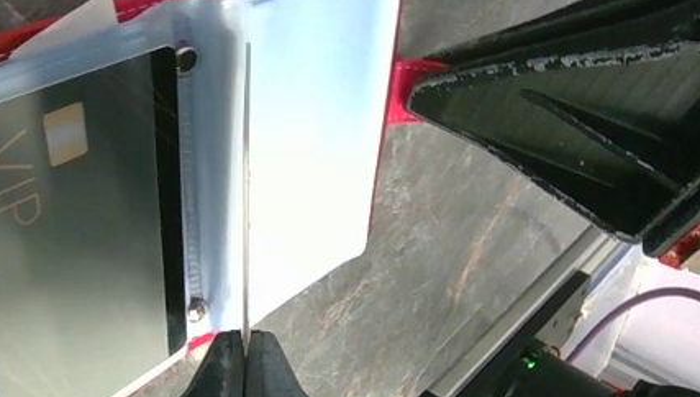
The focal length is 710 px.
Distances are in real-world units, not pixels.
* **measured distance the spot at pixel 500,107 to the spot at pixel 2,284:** 148 millimetres
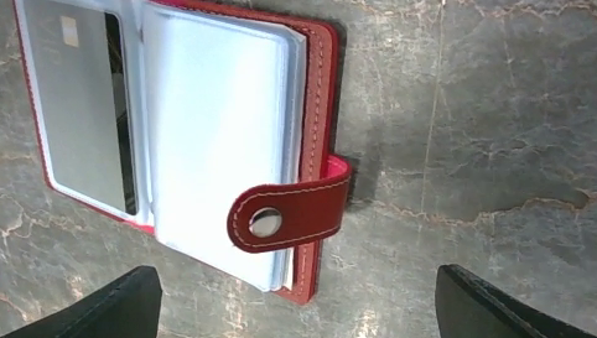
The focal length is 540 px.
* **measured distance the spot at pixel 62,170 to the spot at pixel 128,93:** 68 millimetres
